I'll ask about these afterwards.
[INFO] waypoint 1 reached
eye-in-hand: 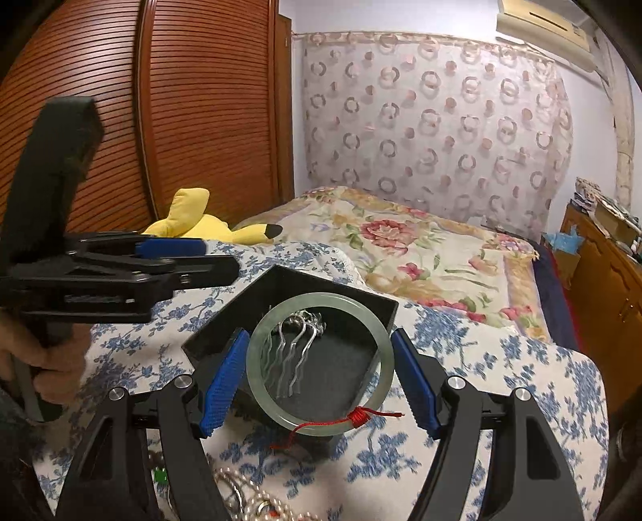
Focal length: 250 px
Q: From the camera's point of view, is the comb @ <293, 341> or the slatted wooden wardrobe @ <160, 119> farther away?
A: the slatted wooden wardrobe
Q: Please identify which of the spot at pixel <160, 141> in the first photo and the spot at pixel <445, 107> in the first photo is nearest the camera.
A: the spot at pixel <160, 141> in the first photo
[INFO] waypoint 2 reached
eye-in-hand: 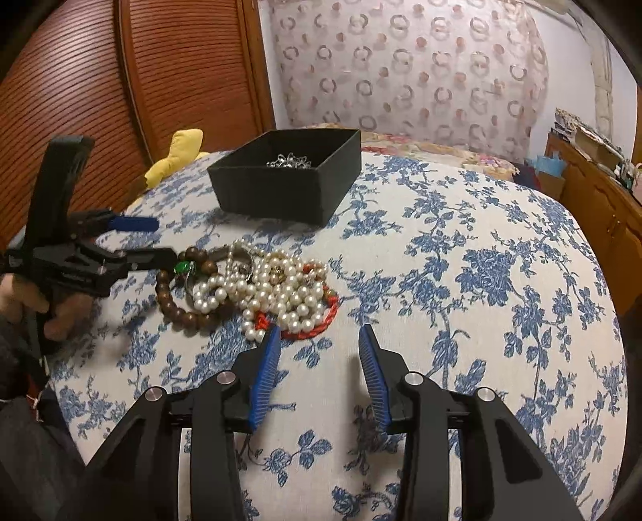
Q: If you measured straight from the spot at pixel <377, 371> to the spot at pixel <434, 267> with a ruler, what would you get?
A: around 11.6 cm
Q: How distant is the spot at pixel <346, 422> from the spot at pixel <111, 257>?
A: around 17.7 cm
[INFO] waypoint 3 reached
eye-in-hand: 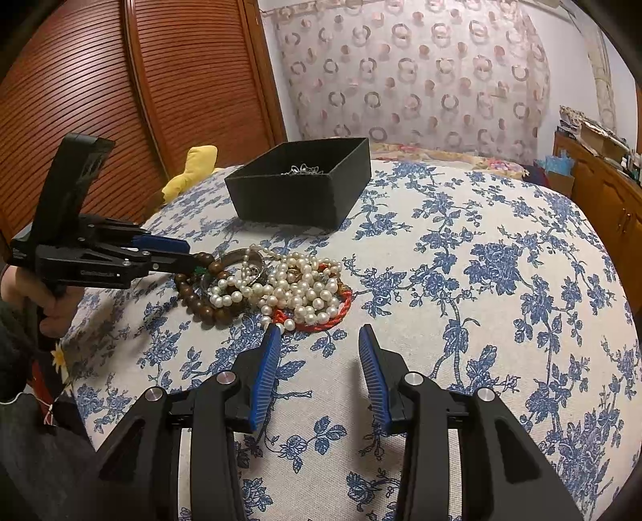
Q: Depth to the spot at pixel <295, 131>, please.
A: around 215.5 cm
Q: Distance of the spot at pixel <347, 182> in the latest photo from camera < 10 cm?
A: no
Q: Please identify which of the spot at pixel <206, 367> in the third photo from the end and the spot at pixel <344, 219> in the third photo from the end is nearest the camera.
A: the spot at pixel <206, 367> in the third photo from the end
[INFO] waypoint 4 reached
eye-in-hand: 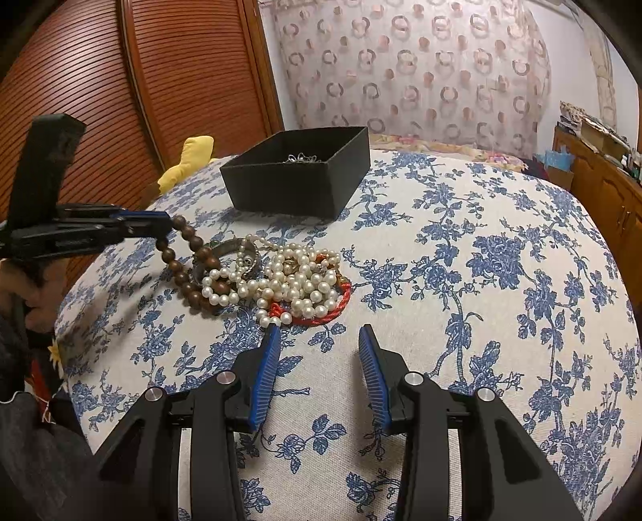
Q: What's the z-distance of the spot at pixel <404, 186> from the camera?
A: around 25.0 cm
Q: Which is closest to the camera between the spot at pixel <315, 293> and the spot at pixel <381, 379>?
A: the spot at pixel <381, 379>
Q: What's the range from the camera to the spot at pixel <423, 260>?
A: around 16.8 cm
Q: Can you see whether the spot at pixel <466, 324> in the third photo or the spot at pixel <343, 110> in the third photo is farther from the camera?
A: the spot at pixel <343, 110> in the third photo
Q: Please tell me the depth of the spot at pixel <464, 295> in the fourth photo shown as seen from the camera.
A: around 14.1 cm
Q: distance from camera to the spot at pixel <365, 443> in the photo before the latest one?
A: around 9.7 cm
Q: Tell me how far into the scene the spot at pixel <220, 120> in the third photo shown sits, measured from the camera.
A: around 96.0 cm
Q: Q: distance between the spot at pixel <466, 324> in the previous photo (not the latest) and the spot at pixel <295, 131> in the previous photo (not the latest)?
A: around 248.3 cm
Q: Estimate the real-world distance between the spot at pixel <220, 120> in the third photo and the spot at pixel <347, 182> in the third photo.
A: around 108.9 cm
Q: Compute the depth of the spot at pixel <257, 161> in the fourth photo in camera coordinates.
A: around 28.0 cm
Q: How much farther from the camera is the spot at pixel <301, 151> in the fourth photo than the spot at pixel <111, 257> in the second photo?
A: 18.9 cm
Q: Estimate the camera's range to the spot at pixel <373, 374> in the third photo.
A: around 8.5 cm
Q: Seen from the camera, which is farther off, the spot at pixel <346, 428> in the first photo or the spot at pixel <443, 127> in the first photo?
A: the spot at pixel <443, 127> in the first photo
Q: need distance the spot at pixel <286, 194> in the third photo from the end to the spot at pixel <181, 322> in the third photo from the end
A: around 13.5 cm
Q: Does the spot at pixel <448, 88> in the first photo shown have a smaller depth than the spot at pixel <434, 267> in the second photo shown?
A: no
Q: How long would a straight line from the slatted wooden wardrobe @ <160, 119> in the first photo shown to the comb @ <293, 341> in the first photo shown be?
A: around 88.0 cm
